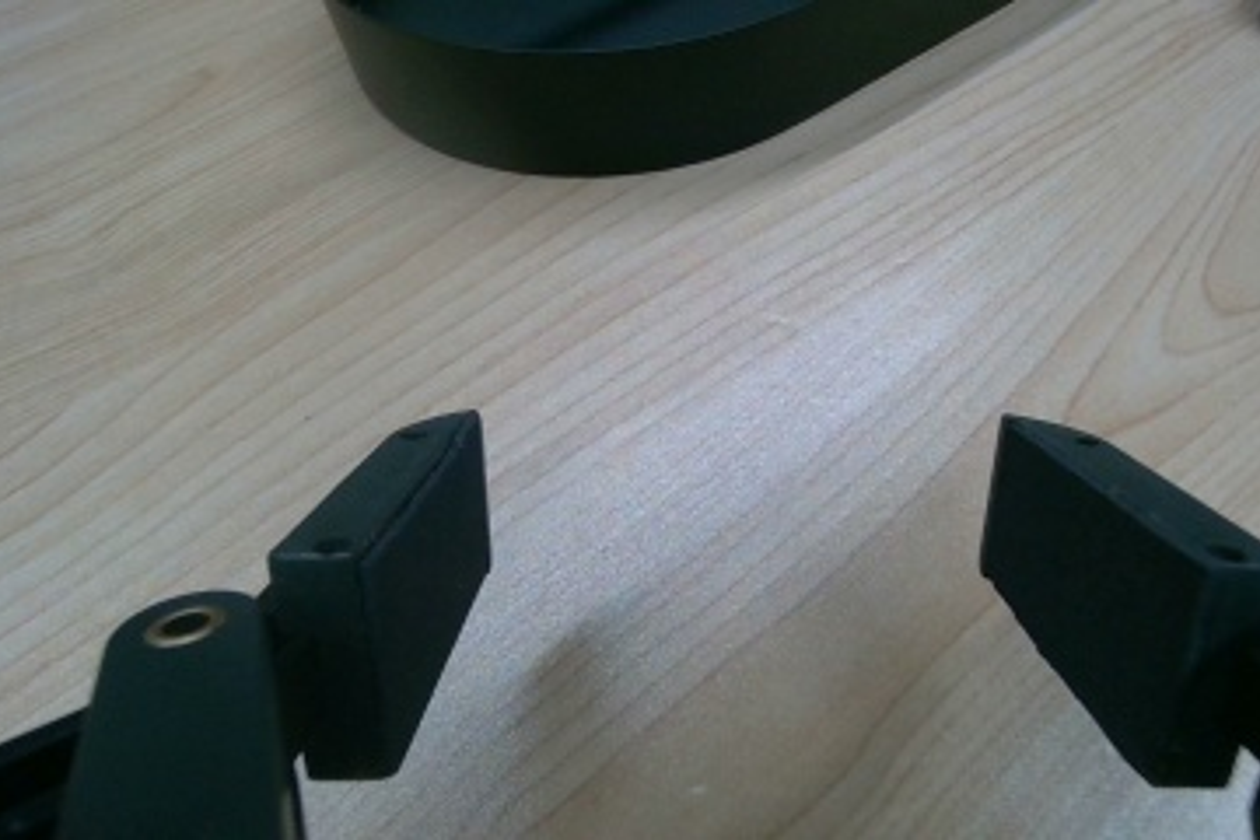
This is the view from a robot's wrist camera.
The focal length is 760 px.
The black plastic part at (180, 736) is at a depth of 59 mm.
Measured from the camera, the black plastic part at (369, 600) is 76 mm away.
